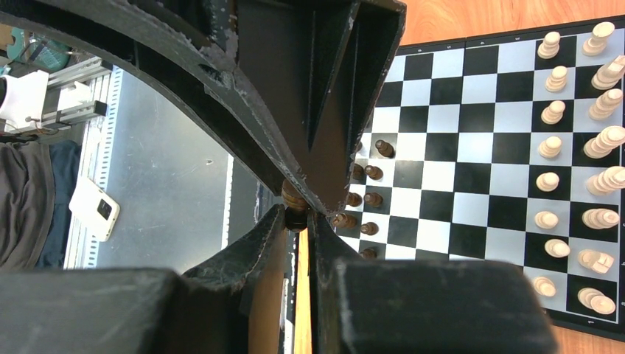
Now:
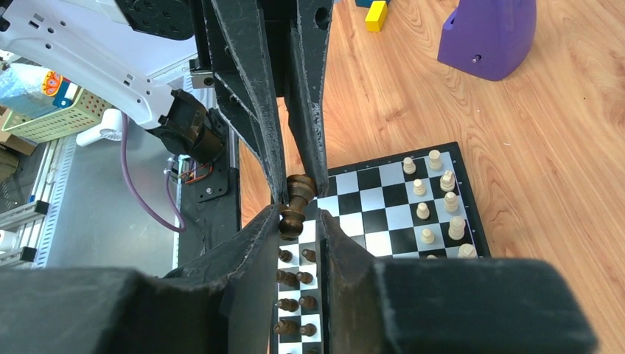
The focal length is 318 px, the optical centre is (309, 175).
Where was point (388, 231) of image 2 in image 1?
[492, 133]
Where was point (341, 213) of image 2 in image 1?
[432, 103]
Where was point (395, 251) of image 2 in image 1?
[496, 159]
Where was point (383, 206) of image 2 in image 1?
[493, 101]
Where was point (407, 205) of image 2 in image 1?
[530, 102]
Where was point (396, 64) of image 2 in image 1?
out of view
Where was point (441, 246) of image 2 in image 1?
[567, 163]
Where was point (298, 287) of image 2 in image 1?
[363, 182]
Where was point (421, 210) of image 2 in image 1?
[553, 111]
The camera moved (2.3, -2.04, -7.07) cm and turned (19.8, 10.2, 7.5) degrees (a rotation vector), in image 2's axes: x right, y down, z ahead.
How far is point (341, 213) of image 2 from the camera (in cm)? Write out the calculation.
Same point in image 1: (432, 103)
Lens distortion: small
With the camera's turn undone = (432, 103) rotated by (-19.8, -10.2, -7.5) degrees = (366, 204)
Shift in x = 366 - 341 = 25 px
Pixels from centre = 366 - 309 = 57 px
Depth = (focal length * move right - pixels from centre * move ahead) / shift = (318 * 2.3 - 57 * (-7.07)) / 25 = (731.4 - (-402.99)) / 25 = 1134.39 / 25 = 45.4 cm
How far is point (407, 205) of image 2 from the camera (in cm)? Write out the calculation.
Same point in image 1: (530, 102)
Lens distortion: small
With the camera's turn undone = (530, 102) rotated by (-19.8, -10.2, -7.5) degrees = (447, 193)
Shift in x = 447 - 407 = 40 px
Pixels from centre = 447 - 309 = 138 px
Depth = (focal length * move right - pixels from centre * move ahead) / shift = (318 * 2.3 - 138 * (-7.07)) / 40 = (731.4 - (-975.66)) / 40 = 1707.06 / 40 = 42.7 cm
